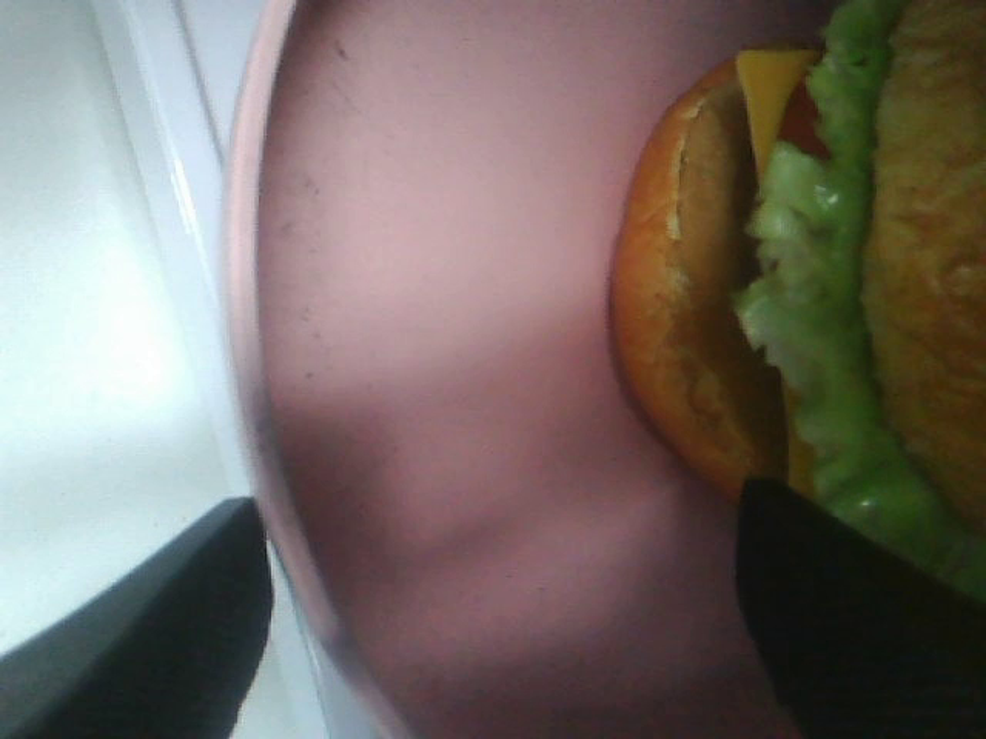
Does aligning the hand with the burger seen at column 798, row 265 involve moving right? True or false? True.
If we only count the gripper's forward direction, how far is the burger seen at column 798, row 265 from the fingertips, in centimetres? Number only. 2.5
